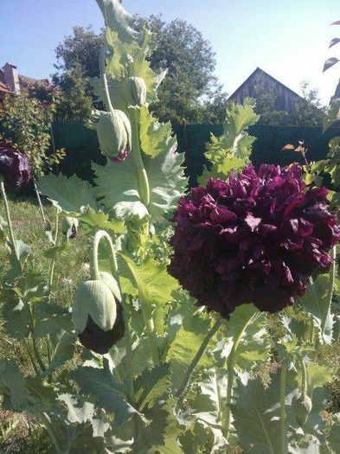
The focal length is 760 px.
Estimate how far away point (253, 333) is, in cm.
71.9
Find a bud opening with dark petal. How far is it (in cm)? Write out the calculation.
Position in the image: (101, 335)
Opposite edges: (84, 346), (123, 320)
Size in the image = √((123 - 84)² + (346 - 320)²) = 47 px
True size ≈ 3.1 cm
Depth = focal length × true size / size in the image = 760 × 3.1 / 47 = 50.1 cm
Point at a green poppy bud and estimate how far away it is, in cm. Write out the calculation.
Position in the image: (98, 316)
Opposite edges: (93, 280), (103, 354)
Size in the image = √((103 - 93)² + (354 - 280)²) = 75 px
True size ≈ 4.9 cm
Depth = focal length × true size / size in the image = 760 × 4.9 / 75 = 49.7 cm
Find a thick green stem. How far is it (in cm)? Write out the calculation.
Position in the image: (130, 374)
Opposite edges: (119, 288), (137, 444)
Size in the image = √((137 - 119)² + (444 - 288)²) = 157 px
True size ≈ 11.4 cm
Depth = focal length × true size / size in the image = 760 × 11.4 / 157 = 55.2 cm
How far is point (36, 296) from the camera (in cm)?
68.4
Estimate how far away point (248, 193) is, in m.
0.529
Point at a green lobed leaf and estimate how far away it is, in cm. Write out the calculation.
Position in the image: (158, 182)
Opposite edges: (94, 189), (183, 175)
Size in the image = √((183 - 94)² + (189 - 175)²) = 90 px
True size ≈ 8.2 cm
Depth = focal length × true size / size in the image = 760 × 8.2 / 90 = 69.2 cm
